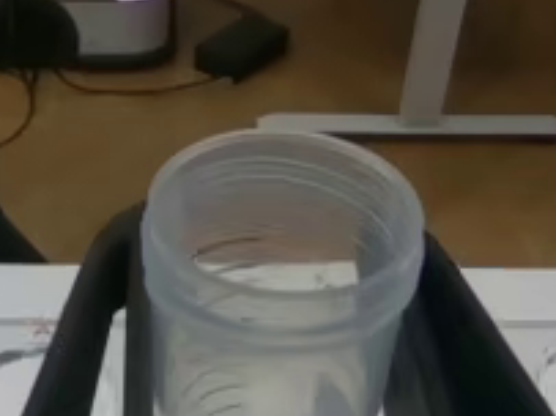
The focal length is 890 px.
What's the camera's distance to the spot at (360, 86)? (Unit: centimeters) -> 184.4 cm
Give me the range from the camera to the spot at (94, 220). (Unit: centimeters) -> 143.5 cm
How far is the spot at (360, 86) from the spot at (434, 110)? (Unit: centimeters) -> 22.8 cm
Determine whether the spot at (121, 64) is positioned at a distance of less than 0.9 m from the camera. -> no
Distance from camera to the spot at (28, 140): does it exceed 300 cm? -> no
